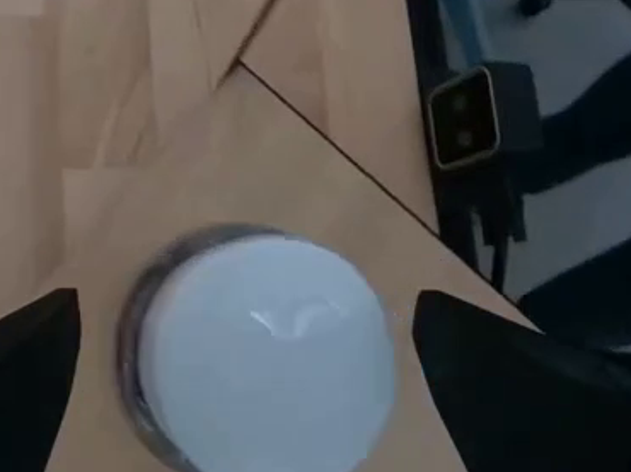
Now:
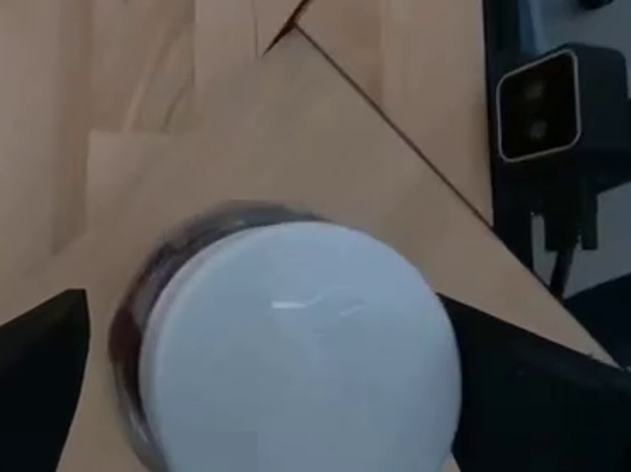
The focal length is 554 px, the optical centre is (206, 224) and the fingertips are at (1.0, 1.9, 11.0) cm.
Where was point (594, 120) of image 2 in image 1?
[509, 127]
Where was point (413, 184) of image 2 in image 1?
[358, 198]
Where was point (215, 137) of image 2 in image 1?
[177, 169]
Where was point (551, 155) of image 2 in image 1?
[478, 161]
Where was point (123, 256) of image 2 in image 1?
[113, 277]
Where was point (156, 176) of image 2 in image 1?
[127, 207]
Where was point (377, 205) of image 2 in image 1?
[328, 218]
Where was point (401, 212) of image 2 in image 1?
[350, 223]
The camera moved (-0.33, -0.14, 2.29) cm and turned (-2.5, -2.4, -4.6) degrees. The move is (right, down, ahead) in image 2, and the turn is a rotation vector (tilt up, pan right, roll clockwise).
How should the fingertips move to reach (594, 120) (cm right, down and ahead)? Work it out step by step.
In image 1: (509, 127)
Lens distortion: small
Corrected for the turn = (509, 127) rotated by (2.5, 2.4, 4.6) degrees = (550, 126)
Disparity in x = 550 - 594 = -44 px
Pixels from centre = 550 - 206 = 344 px
Depth = (focal length × move right - pixels from centre × move ahead) / disparity = (554 × (-0.33) - 344 × 2.29) / (-44) = (-182.82 - 787.76) / (-44) = -970.58 / (-44) = 22.1 cm
Right of the camera ≈ 15.7 cm
Down from the camera ≈ -4.2 cm
Offset = (right, down, depth) - fingertips = (15.7, -4.2, 22.1) - (1.0, 1.9, 11.0) = (14.7, -6.1, 11.1) cm
Is that point where the fingertips would close? no
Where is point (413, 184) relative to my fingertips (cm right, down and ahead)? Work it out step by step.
In image 1: (358, 198)
Lens distortion: small
Corrected for the turn = (358, 198) rotated by (2.5, 2.4, 4.6) degrees = (386, 187)
Disparity in x = 386 - 413 = -27 px
Pixels from centre = 386 - 206 = 180 px
Depth = (focal length × move right - pixels from centre × move ahead) / disparity = (554 × (-0.33) - 180 × 2.29) / (-27) = (-182.82 - 412.2) / (-27) = -595.02 / (-27) = 22.0 cm
Right of the camera = (x - centre x) × depth / focal length = (413 - 206) × 22.0 / 554 = 8.2 cm
Down from the camera = (y - centre y) × depth / focal length = (184 - 224) × 22.0 / 554 = -1.6 cm
Offset = (right, down, depth) - fingertips = (8.2, -1.6, 22.0) - (1.0, 1.9, 11.0) = (7.2, -3.5, 11.0) cm
Is that point where the fingertips would close? no
